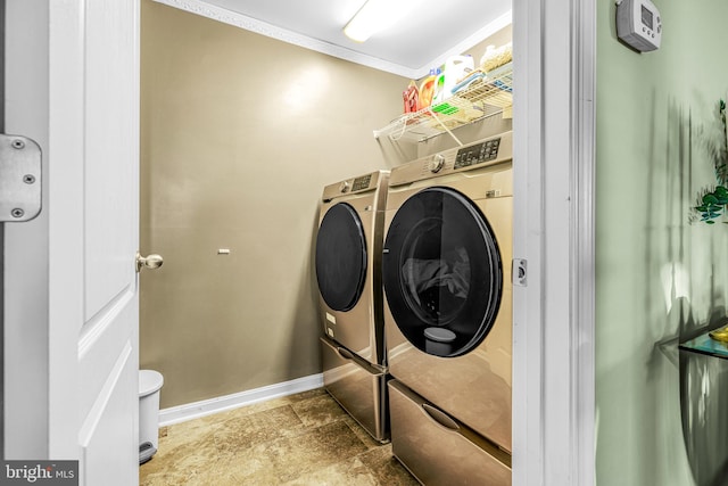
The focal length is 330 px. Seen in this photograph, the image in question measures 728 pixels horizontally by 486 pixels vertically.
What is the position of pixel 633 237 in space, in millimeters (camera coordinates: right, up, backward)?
(659, 14, -808)

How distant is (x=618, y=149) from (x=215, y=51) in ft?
6.91

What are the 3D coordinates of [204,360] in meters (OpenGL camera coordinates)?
(-0.93, -0.69, -1.93)

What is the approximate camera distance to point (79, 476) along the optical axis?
16.3 inches

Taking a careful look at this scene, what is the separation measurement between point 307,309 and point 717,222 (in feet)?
6.63

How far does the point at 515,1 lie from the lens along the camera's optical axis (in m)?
0.75

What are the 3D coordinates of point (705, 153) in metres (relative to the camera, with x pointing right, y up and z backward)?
(1.09, 0.29, -1.05)

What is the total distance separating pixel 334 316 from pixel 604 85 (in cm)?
158

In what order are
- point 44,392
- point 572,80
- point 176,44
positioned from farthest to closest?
point 176,44 > point 572,80 > point 44,392

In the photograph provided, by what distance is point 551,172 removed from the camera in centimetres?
69

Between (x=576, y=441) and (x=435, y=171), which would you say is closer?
(x=576, y=441)

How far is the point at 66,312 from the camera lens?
37 centimetres

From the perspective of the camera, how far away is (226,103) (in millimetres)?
1998

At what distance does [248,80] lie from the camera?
206 centimetres

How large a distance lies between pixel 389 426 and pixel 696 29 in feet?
6.28

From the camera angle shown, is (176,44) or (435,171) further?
(176,44)

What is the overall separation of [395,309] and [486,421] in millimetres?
520

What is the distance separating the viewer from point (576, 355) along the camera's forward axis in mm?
666

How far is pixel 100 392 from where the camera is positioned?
550 millimetres

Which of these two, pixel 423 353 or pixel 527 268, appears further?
pixel 423 353

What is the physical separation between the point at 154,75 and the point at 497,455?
2.33m

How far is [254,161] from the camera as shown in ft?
6.85

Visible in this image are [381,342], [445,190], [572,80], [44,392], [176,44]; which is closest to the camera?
[44,392]
